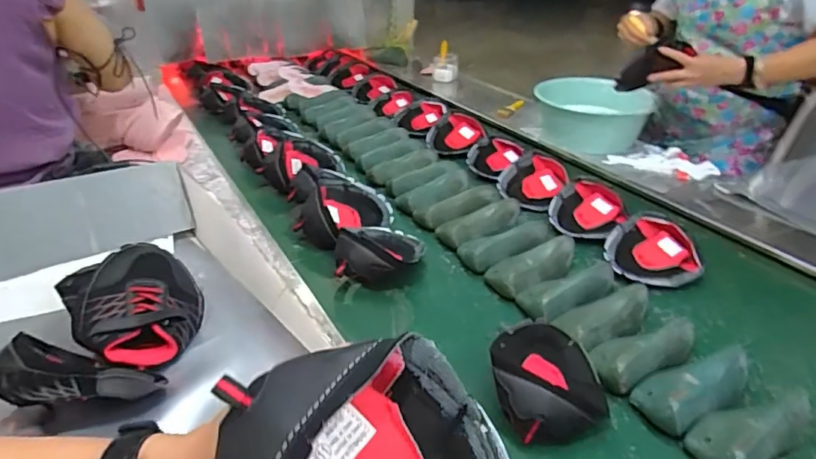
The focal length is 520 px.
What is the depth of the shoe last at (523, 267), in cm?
90.3
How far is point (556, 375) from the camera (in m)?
0.634
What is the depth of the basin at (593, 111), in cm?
143.9
